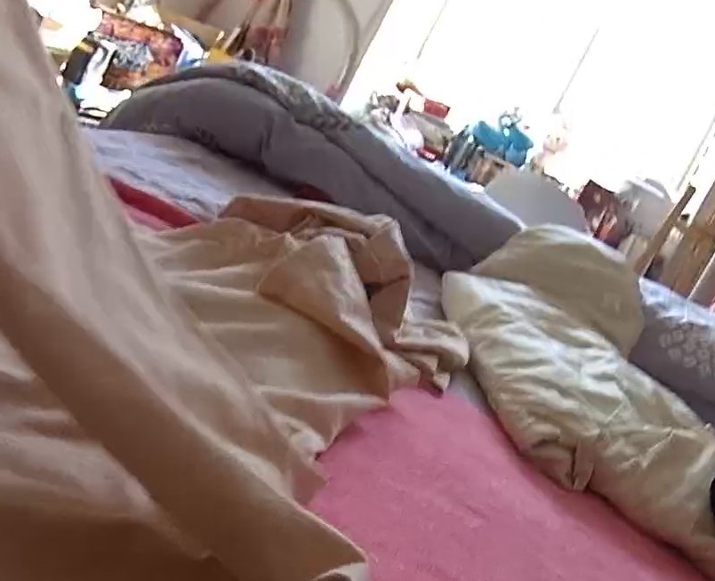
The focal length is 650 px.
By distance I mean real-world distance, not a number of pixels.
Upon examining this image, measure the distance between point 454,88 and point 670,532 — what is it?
294.3 cm

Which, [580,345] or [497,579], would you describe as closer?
[497,579]

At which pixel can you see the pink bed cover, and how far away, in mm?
(538,539), 390 mm

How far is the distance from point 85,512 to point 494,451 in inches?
14.77

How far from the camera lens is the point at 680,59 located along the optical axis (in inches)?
111.60

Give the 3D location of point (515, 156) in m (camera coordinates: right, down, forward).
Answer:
(0.743, -0.660, 3.089)

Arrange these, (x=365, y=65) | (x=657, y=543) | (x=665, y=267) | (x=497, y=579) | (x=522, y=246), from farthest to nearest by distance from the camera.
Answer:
(x=365, y=65)
(x=665, y=267)
(x=522, y=246)
(x=657, y=543)
(x=497, y=579)

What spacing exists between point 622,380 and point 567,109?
263.7cm

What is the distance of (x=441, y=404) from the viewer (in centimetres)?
53.5

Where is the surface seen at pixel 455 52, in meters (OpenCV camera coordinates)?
(0.484, -1.199, 3.159)

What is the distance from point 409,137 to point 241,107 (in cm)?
183.1

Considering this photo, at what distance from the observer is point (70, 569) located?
6.36 inches

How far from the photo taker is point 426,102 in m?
3.111

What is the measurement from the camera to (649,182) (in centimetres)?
255.4

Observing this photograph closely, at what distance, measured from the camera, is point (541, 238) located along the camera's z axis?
1065 mm

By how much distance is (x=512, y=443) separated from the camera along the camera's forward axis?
54.5 centimetres

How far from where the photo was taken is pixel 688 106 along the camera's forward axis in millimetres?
2861

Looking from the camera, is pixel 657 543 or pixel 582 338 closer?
pixel 657 543
